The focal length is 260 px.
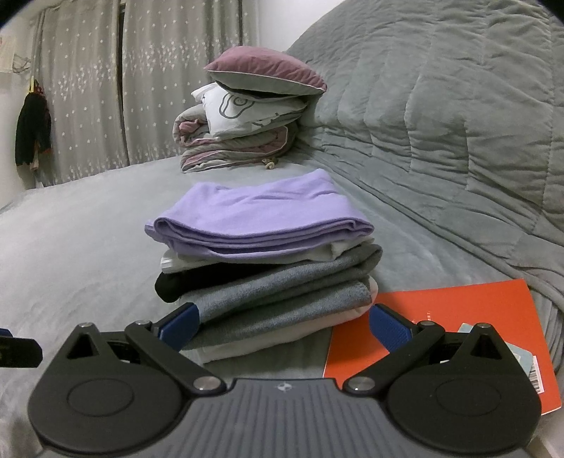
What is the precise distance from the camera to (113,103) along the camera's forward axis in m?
1.87

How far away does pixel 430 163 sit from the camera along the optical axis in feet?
1.31

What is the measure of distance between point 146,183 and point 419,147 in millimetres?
925

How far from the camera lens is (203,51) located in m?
1.93

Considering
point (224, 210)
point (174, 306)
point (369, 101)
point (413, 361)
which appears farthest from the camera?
point (369, 101)

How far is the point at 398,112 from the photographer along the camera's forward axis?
42.7cm

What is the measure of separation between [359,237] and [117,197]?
861 mm

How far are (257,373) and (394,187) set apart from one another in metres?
0.41

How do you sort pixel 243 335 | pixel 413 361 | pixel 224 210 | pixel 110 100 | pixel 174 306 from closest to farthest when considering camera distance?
pixel 413 361 < pixel 243 335 < pixel 224 210 < pixel 174 306 < pixel 110 100

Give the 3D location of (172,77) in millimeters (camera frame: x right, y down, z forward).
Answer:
(-1051, -1601, 1966)

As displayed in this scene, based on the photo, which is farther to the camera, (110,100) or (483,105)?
(110,100)

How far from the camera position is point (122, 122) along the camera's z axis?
2004 mm

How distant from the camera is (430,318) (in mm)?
228

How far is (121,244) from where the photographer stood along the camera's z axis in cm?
45.1

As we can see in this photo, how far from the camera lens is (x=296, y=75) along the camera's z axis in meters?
0.75

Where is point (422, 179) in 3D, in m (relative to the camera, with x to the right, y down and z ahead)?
(0.247, -0.119, 0.414)

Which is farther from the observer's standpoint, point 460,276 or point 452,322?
point 460,276

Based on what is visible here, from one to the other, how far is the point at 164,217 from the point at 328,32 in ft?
3.32

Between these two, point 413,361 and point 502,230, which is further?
point 502,230

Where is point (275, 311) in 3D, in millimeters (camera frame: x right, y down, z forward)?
(-6, 51, 203)

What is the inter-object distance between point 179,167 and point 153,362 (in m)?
1.21

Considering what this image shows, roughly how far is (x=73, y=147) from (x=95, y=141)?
10.86 inches

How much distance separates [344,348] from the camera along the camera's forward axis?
225mm
